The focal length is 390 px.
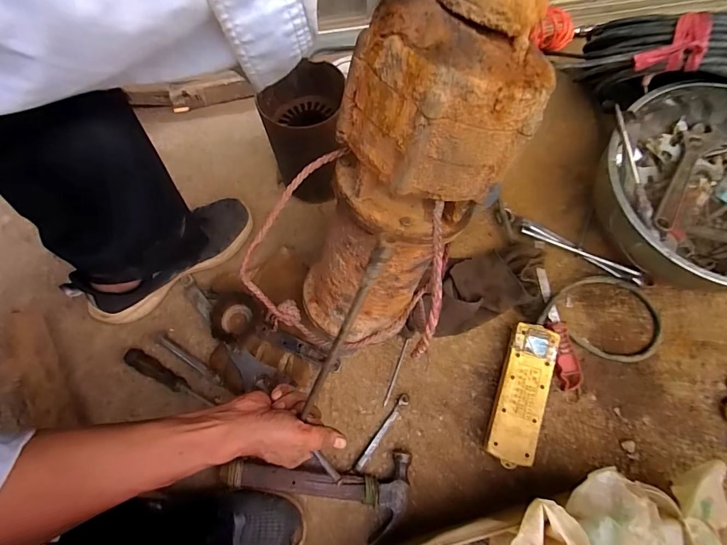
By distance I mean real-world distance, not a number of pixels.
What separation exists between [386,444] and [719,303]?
0.56 m

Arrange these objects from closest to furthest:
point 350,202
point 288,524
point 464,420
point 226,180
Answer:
point 350,202, point 288,524, point 464,420, point 226,180

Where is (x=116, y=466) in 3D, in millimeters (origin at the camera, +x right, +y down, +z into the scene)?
(-210, 164, 331)

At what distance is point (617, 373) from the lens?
22.74 inches

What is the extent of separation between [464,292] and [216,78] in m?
0.66

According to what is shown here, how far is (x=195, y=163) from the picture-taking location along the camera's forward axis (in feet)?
2.44

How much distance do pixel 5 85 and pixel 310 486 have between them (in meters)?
0.49

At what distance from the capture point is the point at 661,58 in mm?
534

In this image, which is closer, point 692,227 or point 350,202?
point 350,202

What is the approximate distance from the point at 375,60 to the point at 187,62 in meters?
0.13

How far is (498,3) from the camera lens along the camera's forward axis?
9.94 inches

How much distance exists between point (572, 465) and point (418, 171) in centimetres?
48.2

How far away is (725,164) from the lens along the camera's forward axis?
0.62 metres

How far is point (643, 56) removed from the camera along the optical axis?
53.9cm

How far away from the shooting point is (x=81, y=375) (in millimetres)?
592

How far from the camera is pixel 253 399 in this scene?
1.441 ft

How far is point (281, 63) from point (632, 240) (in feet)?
1.88

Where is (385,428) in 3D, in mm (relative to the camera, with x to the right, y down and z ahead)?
(31, 222, 555)

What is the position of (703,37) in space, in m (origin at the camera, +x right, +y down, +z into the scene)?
(0.439, -0.304, 0.505)

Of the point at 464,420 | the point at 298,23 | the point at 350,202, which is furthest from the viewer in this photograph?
the point at 464,420

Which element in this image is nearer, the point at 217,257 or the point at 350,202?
the point at 350,202

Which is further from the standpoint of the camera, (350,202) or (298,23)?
(350,202)

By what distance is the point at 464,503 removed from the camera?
534 mm
